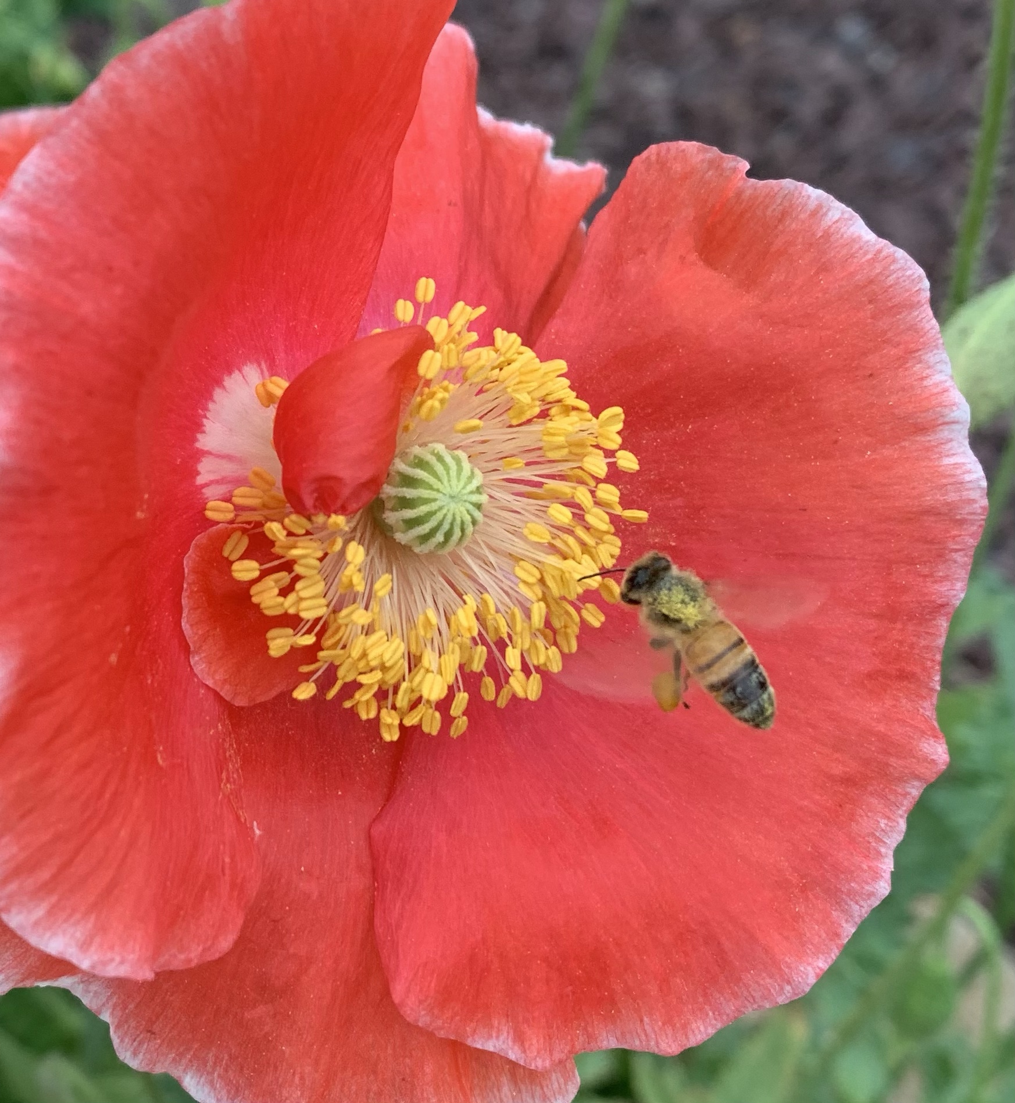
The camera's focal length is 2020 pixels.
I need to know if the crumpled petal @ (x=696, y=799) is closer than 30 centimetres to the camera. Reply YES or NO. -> YES
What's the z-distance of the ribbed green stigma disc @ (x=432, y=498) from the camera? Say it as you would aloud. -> fourteen centimetres
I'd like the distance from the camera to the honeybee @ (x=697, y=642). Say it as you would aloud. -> fourteen centimetres
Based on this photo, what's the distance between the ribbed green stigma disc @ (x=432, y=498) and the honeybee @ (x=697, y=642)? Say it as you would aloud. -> two centimetres
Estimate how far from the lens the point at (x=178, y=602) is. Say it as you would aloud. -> thirteen centimetres
